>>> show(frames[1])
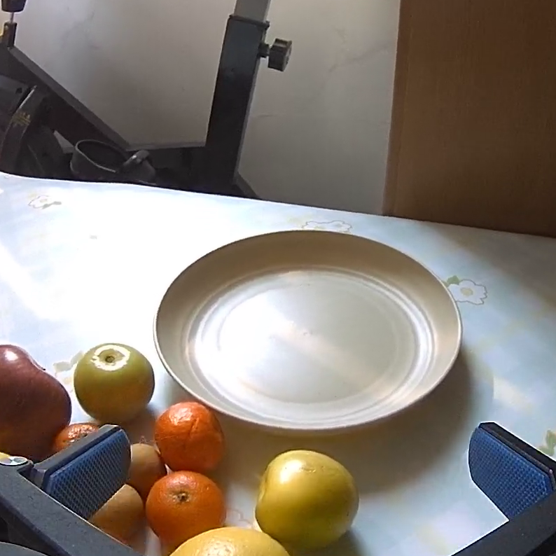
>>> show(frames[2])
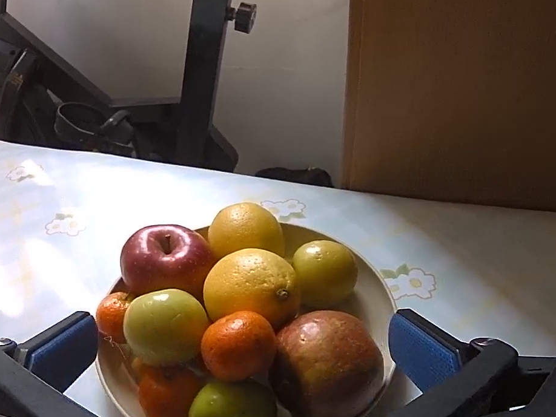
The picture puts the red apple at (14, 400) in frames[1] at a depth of 24.0cm.
